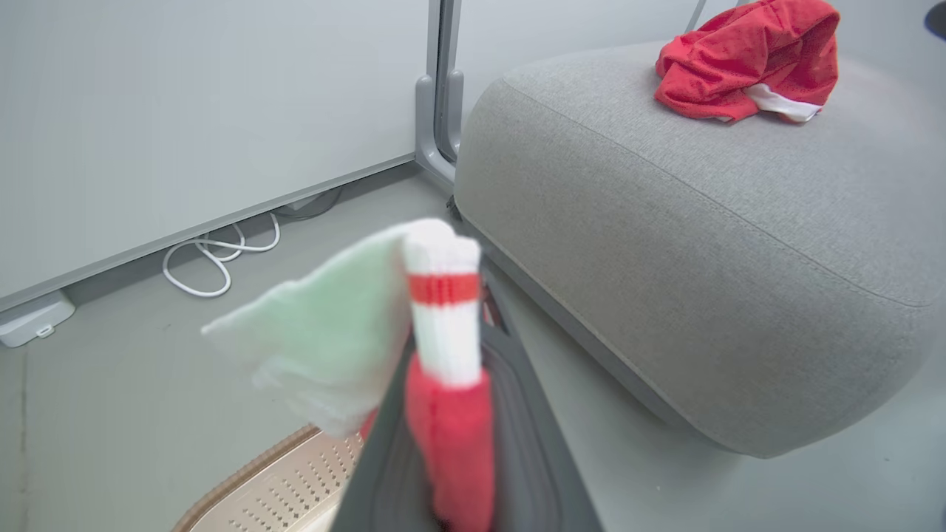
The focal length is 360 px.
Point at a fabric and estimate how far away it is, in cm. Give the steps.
Pixel: (766, 45)
Opposite edges: (659, 57), (836, 61)
Apparent span = √((836 - 659)² + (61 - 57)²) = 177 px
Actual span ≈ 17.5 cm
Distance from the camera = focal length · actual span / apparent span = 360 · 17.5 / 177 = 35.6 cm
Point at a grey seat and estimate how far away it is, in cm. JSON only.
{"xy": [724, 246], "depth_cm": 31.0}
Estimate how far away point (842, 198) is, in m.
0.304
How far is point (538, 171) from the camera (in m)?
0.435
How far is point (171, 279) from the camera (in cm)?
58.1
